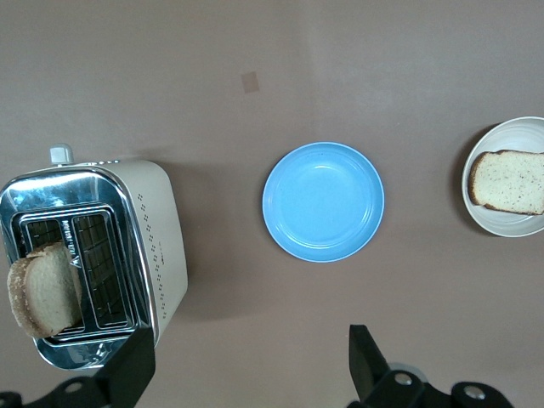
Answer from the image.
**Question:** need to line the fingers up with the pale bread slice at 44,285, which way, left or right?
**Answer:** left

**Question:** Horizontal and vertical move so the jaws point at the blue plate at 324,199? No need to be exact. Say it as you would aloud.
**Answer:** right nine centimetres, then up four centimetres

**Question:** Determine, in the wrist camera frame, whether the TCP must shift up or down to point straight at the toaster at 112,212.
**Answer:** up

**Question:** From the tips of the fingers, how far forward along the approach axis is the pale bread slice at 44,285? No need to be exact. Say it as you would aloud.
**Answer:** nineteen centimetres

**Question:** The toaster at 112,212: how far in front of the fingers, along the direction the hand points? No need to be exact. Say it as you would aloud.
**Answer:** twenty-one centimetres

